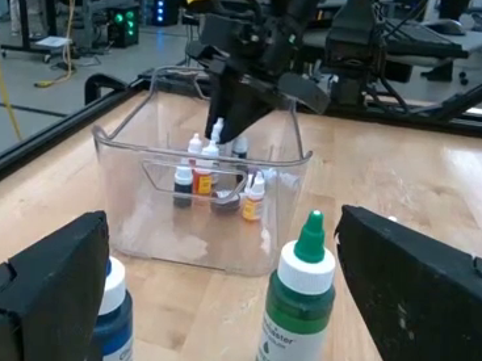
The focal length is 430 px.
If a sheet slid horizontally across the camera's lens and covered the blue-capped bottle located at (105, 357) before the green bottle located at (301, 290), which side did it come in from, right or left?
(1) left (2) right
1
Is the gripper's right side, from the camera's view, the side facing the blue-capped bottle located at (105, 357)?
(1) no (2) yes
1
